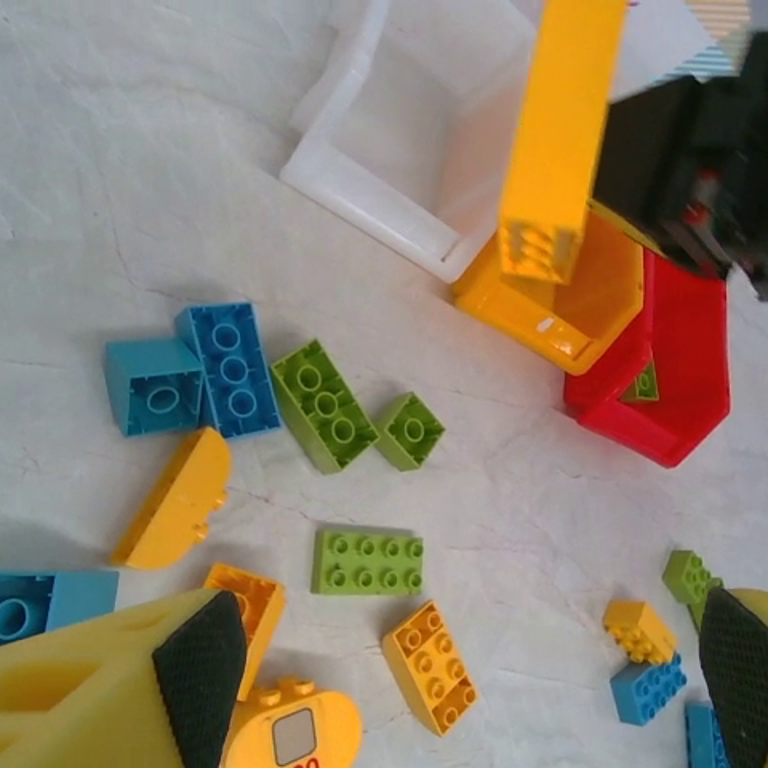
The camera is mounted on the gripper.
Determine the physical width of the green square at 357,560. In metres, please. Format: JSON

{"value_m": 0.032}

How much distance separates the camera from the blue brick at 223,335, in metres? Format: JSON

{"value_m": 0.298}

